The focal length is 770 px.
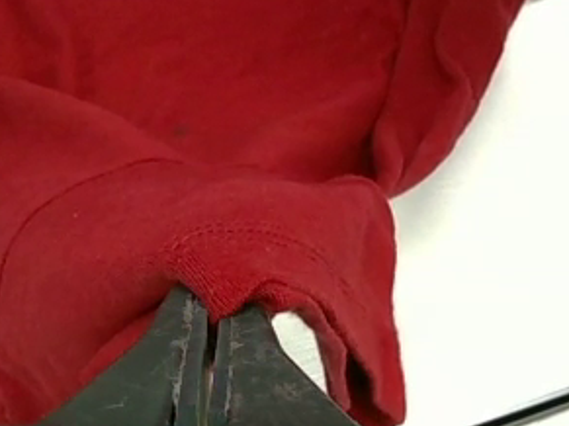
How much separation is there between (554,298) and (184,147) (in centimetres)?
25.3

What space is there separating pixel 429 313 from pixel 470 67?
0.16m

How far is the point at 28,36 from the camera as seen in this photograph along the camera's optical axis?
0.45m

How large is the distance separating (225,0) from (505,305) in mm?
262

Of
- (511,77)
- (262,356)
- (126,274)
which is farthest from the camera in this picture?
(511,77)

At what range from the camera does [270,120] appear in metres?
0.47

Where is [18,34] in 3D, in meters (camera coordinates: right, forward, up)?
(-0.160, 0.453, 0.107)

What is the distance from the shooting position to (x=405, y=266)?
1.561ft

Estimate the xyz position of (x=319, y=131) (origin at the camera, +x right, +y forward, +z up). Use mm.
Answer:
(21, 462, 49)

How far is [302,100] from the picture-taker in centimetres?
48.5

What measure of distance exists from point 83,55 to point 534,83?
0.30m

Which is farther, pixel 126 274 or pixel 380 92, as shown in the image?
pixel 380 92

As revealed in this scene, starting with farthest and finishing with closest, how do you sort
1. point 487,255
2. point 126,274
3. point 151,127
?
1. point 487,255
2. point 151,127
3. point 126,274

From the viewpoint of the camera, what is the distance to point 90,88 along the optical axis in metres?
0.45

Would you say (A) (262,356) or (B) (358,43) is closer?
(A) (262,356)

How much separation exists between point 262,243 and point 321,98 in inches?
13.52

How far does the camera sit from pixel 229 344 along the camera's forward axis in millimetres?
111

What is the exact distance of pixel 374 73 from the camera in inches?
19.63

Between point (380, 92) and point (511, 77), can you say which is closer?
point (380, 92)

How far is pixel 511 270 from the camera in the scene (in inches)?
19.40

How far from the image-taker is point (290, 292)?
0.461ft

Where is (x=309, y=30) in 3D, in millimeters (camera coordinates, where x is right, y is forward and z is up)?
(16, 500, 119)

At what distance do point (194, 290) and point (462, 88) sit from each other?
0.38 m
